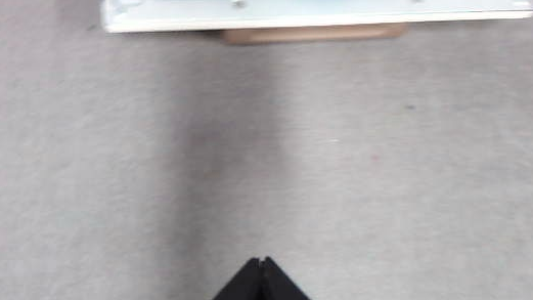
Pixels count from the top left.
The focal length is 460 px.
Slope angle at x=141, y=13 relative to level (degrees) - 3°
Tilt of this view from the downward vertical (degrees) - 18°
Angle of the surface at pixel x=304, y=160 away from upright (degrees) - 90°
